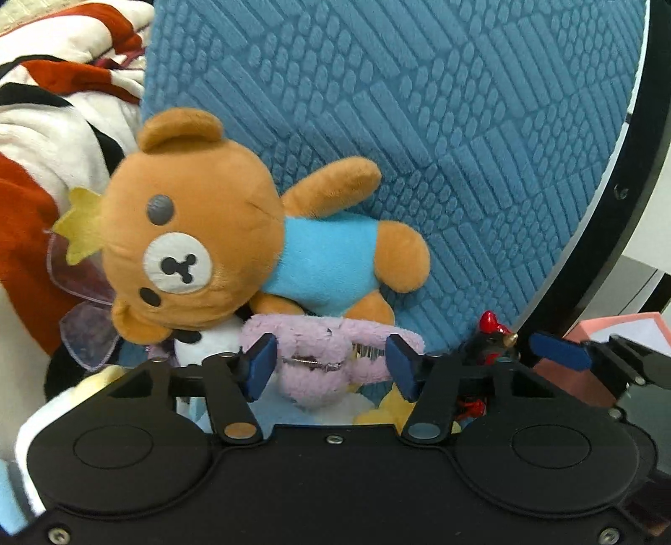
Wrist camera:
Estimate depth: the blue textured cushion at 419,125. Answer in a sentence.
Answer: The blue textured cushion at 419,125 sits about 16.4 cm away.
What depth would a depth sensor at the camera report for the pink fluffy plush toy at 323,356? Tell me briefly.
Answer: Looks like 16.8 cm.
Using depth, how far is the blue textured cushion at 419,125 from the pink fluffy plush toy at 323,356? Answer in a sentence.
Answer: My estimate is 14.3 cm.
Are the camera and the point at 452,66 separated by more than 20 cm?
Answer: no
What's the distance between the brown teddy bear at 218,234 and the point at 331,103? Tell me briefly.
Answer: Just about 9.4 cm.
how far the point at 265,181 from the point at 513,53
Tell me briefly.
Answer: Somewhere around 16.7 cm.
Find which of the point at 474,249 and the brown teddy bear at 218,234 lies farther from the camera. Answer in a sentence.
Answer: The point at 474,249 lies farther out.
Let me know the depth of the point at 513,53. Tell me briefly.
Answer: Looks like 12.8 cm.
